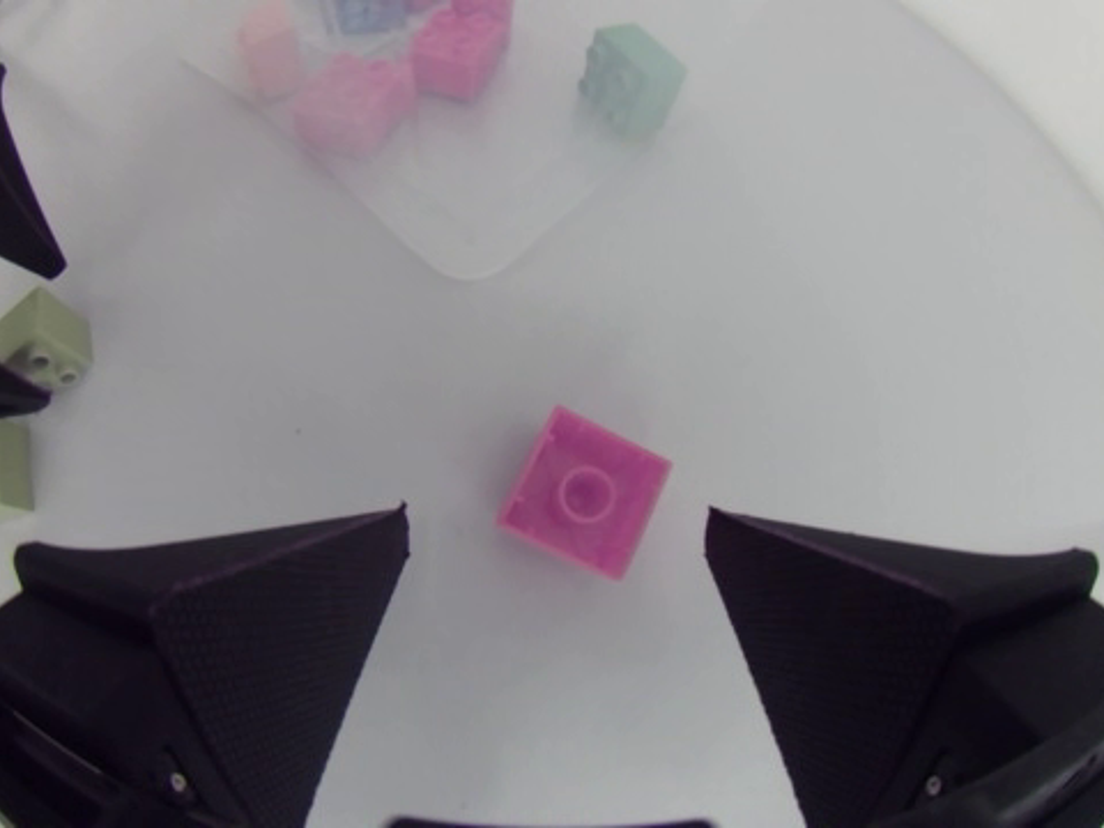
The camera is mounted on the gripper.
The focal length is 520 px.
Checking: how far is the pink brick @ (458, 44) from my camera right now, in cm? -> 15.6 cm or so.
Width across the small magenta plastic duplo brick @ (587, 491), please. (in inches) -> roughly 1.2 in
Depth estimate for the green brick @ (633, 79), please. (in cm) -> The camera is 15.4 cm from the green brick @ (633, 79).
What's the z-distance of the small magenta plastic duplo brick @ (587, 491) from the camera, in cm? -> Maybe 11.8 cm.
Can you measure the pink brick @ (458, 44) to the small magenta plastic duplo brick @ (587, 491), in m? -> It's about 0.157 m.
